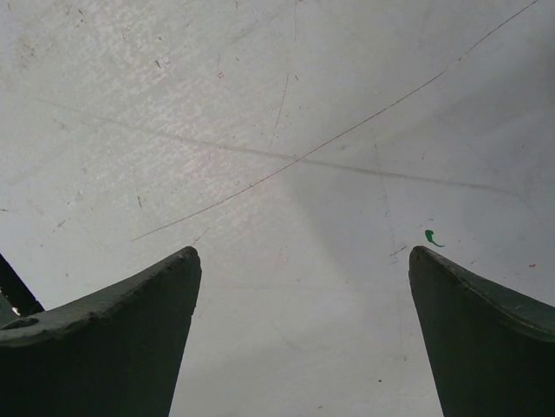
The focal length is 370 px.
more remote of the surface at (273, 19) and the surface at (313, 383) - The surface at (313, 383)
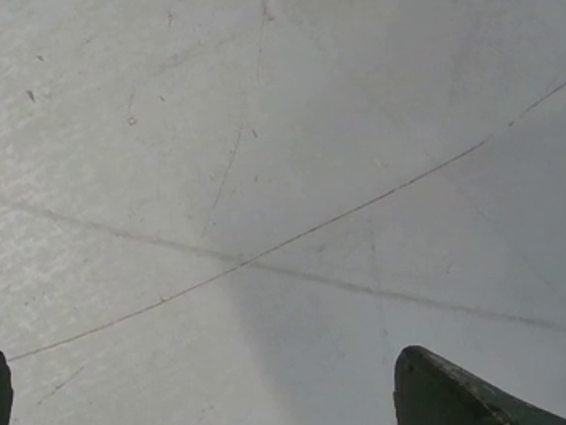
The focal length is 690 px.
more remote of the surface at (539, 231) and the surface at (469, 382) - The surface at (539, 231)
